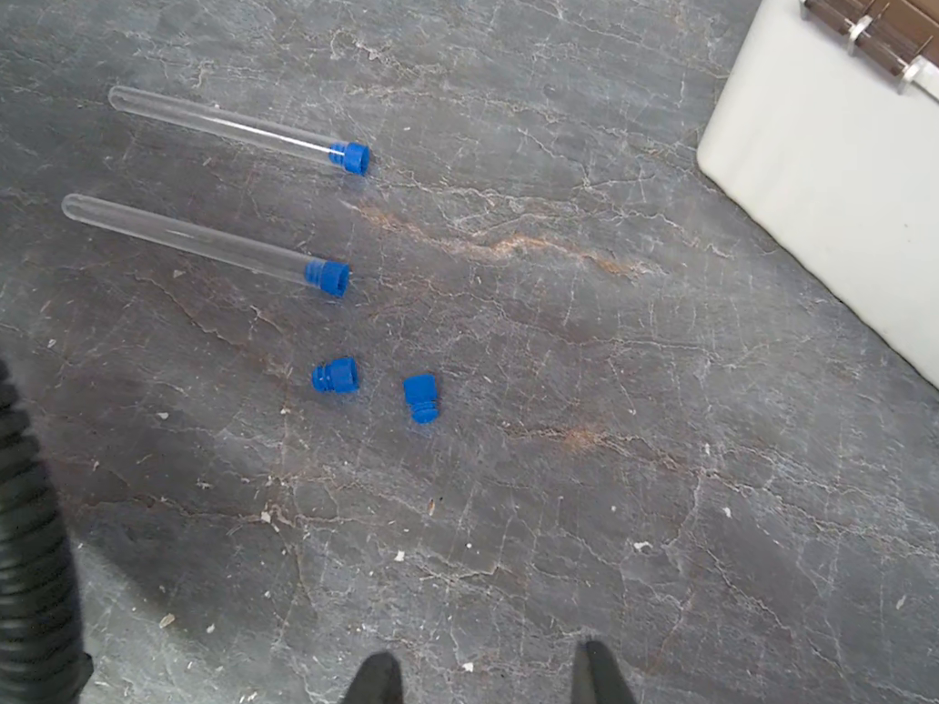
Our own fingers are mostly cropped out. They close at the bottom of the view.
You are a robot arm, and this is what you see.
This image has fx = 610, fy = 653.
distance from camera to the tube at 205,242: 34.2 cm
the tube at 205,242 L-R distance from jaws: 15.6 cm left
